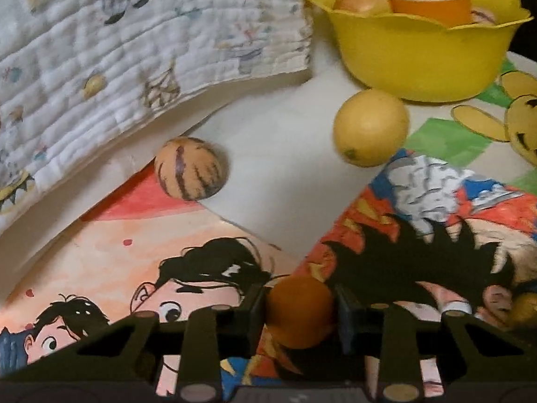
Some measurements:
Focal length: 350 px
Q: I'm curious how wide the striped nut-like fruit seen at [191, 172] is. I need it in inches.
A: 1.9 in
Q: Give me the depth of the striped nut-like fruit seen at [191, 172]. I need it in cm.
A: 23.9 cm
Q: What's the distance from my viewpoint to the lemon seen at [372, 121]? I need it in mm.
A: 233 mm
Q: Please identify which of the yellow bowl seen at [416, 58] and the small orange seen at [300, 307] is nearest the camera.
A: the small orange
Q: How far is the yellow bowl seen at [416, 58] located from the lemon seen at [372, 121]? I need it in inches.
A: 3.2 in
